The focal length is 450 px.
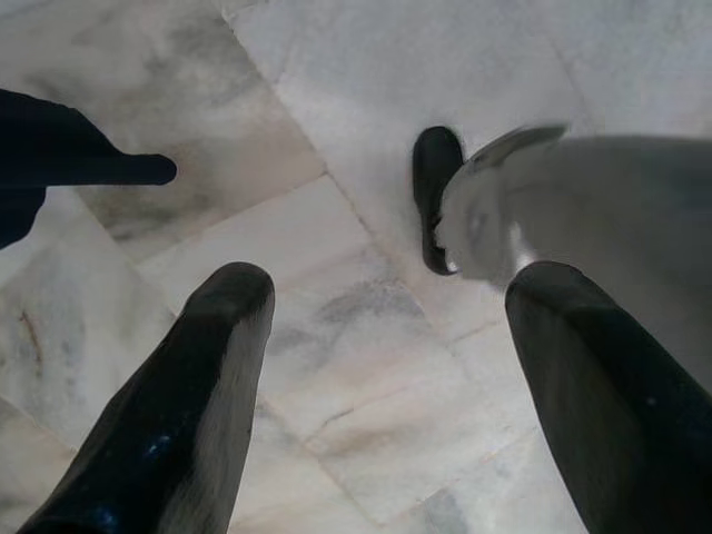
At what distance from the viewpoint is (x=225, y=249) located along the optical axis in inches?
24.25

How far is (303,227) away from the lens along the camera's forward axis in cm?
60.5

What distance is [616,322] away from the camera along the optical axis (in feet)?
0.234

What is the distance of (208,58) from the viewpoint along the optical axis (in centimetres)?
55.9

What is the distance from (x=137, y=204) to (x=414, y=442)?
0.528m

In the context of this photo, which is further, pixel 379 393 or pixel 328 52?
pixel 379 393

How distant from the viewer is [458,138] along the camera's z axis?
0.571 m

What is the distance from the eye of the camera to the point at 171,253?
0.620 metres

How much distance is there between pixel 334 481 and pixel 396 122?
54.1 cm

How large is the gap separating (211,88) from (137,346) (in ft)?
1.263

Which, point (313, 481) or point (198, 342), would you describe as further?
point (313, 481)

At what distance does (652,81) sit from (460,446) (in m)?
0.559

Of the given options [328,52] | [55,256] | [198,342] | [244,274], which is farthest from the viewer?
[55,256]

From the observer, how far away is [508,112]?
1.845 feet

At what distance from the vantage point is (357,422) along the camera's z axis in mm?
668

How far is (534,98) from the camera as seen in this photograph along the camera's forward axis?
1.829ft

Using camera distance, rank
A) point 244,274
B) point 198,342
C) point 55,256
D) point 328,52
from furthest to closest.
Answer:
point 55,256 > point 328,52 > point 244,274 > point 198,342

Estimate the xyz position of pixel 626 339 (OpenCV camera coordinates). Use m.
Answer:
(0.041, 0.011, 0.068)

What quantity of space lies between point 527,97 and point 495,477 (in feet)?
1.816

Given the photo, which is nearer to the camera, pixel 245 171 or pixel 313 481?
pixel 245 171

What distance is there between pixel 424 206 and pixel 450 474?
418 millimetres

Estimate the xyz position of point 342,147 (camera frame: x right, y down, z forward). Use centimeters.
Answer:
(-2.1, -15.6, 57.9)

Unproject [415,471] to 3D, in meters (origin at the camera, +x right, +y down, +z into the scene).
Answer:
(0.088, 0.314, 0.684)
